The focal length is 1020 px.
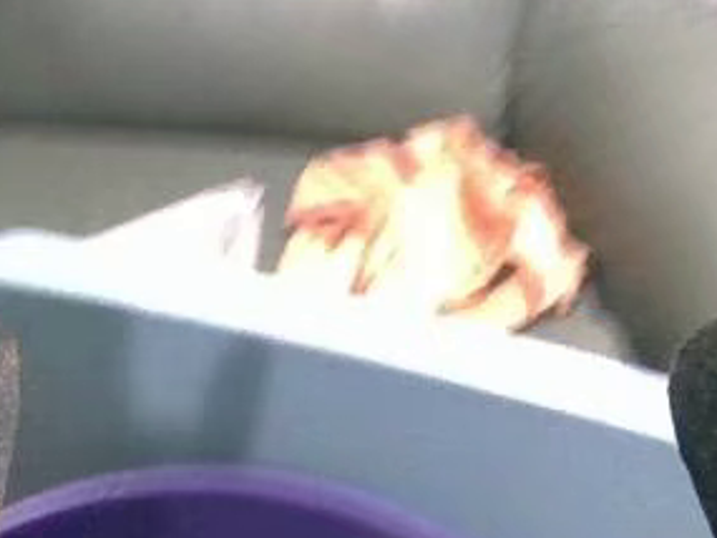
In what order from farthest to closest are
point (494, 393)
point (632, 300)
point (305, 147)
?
1. point (305, 147)
2. point (632, 300)
3. point (494, 393)

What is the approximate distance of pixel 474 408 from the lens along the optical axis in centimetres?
39.7

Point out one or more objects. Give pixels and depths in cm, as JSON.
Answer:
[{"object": "bin", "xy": [310, 511], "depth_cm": 39.6}]

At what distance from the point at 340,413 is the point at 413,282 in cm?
39.8

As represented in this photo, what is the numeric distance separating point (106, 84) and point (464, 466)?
631mm

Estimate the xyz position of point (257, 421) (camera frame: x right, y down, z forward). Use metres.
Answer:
(-0.043, 0.064, 0.424)

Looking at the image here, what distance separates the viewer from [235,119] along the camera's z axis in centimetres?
94.6

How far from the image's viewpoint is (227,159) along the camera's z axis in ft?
3.029

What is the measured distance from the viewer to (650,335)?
754 mm

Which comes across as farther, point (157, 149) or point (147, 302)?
point (157, 149)

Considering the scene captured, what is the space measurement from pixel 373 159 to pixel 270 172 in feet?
0.327

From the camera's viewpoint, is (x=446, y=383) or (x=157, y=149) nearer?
(x=446, y=383)

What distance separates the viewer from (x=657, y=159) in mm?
817

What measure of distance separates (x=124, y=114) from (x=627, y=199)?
451 millimetres

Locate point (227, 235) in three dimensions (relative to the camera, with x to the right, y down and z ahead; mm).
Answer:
(-108, -27, 829)

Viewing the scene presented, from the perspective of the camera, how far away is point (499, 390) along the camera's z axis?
392 millimetres

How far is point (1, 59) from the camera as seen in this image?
3.043 feet

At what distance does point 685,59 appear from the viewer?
86.7 cm
